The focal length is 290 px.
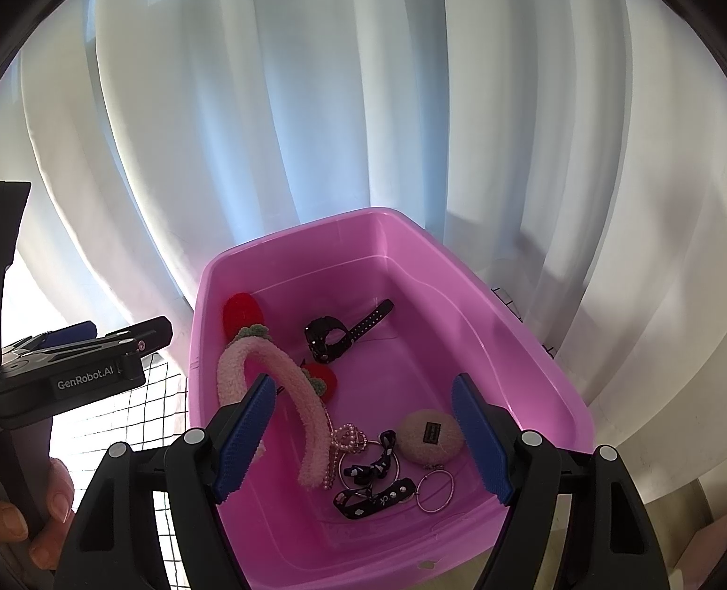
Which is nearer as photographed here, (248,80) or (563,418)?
(563,418)

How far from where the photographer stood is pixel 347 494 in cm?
25.9

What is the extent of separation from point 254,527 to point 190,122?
0.385 m

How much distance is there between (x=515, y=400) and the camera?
0.200m

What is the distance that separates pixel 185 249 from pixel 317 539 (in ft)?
1.147

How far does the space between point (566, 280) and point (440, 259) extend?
17.4 centimetres

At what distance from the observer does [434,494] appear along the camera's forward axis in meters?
0.253

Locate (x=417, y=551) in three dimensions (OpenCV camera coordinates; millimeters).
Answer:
(30, 141, 111)

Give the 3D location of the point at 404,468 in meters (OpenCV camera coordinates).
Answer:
(0.046, 0.192, 0.280)

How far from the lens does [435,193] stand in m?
0.397

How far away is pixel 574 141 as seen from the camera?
204 millimetres

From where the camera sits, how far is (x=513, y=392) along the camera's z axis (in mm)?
202

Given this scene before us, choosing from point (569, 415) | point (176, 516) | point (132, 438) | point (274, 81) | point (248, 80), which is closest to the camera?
point (176, 516)

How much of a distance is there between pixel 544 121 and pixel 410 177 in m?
0.204

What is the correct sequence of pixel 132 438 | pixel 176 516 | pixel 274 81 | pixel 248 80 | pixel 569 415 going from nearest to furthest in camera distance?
pixel 176 516 < pixel 569 415 < pixel 248 80 < pixel 274 81 < pixel 132 438

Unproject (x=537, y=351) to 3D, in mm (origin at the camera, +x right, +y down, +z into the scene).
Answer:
(123, 38, 177)

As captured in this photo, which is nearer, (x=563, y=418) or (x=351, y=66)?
(x=563, y=418)

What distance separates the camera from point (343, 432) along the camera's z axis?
30.0 centimetres

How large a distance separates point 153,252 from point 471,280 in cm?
39.9

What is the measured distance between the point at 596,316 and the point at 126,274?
0.561 meters

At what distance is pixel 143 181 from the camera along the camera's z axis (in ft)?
0.747

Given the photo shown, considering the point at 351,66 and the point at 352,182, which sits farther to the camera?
the point at 352,182

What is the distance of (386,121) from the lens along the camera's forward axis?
298 mm
